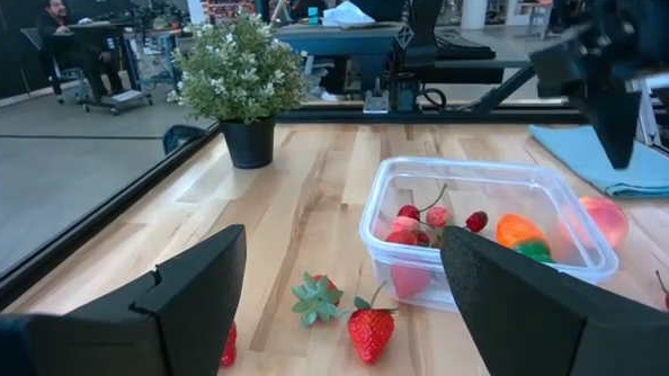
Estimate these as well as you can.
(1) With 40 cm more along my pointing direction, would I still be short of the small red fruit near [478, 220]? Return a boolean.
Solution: false
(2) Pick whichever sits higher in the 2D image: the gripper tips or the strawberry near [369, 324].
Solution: the gripper tips
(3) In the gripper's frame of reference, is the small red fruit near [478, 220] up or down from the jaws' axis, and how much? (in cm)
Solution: down by 10.9
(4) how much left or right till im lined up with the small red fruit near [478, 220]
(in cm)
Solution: right by 15.6
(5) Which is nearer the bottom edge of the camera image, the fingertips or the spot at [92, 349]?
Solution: the spot at [92, 349]
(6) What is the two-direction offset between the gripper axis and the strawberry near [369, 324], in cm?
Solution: right by 3.0; down by 12.9
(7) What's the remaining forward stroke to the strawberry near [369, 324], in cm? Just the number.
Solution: 10.8
